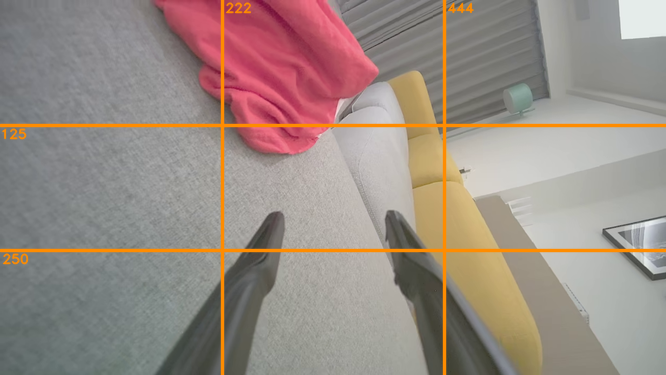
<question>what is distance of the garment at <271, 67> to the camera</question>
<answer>Estimated at 18 cm.</answer>
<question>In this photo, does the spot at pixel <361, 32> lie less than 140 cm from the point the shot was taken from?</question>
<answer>No</answer>
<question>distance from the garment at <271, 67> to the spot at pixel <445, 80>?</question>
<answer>They're about 371 cm apart.</answer>
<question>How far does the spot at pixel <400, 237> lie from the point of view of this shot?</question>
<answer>Around 9 cm.</answer>
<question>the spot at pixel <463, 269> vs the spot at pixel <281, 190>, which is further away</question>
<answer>Farther: the spot at pixel <463, 269></answer>
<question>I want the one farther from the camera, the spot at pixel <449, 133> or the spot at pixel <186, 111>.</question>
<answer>The spot at pixel <449, 133> is farther.</answer>
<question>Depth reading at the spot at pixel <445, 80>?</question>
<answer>Maybe 326 cm.</answer>
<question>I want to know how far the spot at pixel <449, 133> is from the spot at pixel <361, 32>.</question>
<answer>They're about 175 cm apart.</answer>
